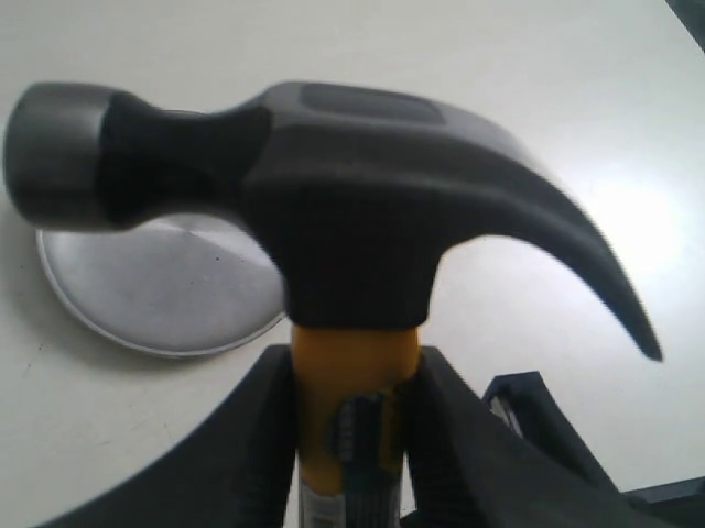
The distance from the camera to the hammer at (x=353, y=220) comes out to 8.2 cm.
The z-distance from the camera to the spot at (x=698, y=228) is 63.6 cm.
The photo places the spot at (x=346, y=404) at a depth of 9.9 cm.
The camera sees the spot at (x=199, y=85) at a depth of 48.3 cm.
From the look of it, the spot at (x=203, y=388) is 37.9 cm from the camera.
Relative to the camera, the spot at (x=382, y=240) sits at a depth of 8.4 cm.
The segment joining the hammer at (x=353, y=220) and the spot at (x=372, y=128) has a length of 1.5 cm.
The spot at (x=703, y=174) has a depth from the camera of 68.1 cm.
